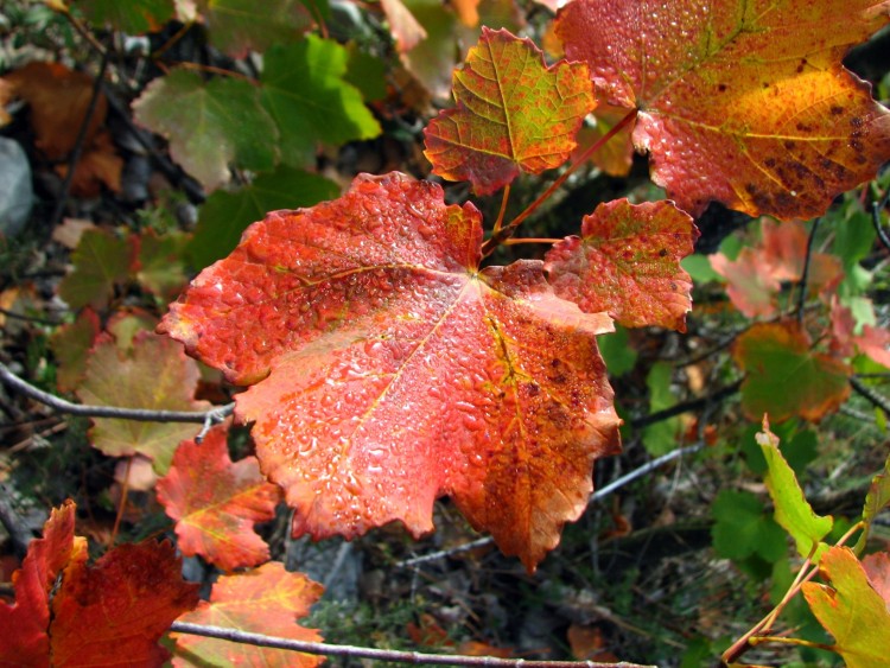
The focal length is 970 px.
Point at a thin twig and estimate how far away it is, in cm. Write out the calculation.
Location: (81, 138)
Opposite edges: (55, 226), (105, 50)
Size in pixels = sqrt((105 - 55)^2 + (226 - 50)^2) = 183 px
True size ≈ 4.5 cm
Depth = focal length * true size / size in pixels = 970 * 4.5 / 183 = 23.9 cm
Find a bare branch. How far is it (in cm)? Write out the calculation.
Location: (591, 498)
Opposite edges: (396, 567), (703, 446)
Size in pixels = sqrt((703 - 396)^2 + (567 - 446)^2) = 330 px
True size ≈ 7.5 cm
Depth = focal length * true size / size in pixels = 970 * 7.5 / 330 = 22.0 cm
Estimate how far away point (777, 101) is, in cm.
11.9
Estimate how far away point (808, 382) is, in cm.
21.5
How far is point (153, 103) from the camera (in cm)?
20.0
